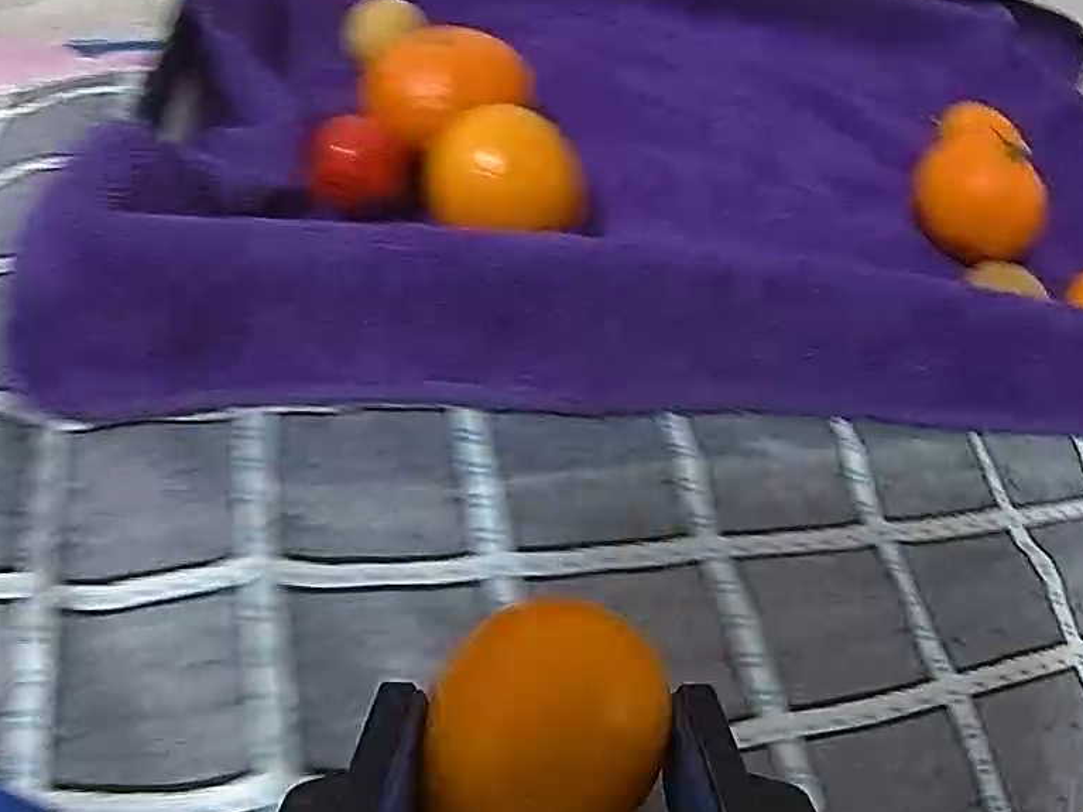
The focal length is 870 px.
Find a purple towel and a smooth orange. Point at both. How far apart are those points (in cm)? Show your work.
Purple towel: at (743, 103), depth ≈ 26.6 cm
Smooth orange: at (547, 727), depth ≈ 9.9 cm
Difference in the image plane ≈ 17.0 cm
Depth difference = 26.6 - 9.9 = 16.7 cm
Distance = √(difference in the image plane² + depth difference²) = √(17.0² + 16.7²) = 23.8 cm
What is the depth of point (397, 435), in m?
0.163
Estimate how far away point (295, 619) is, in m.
0.136
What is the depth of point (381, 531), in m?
0.150
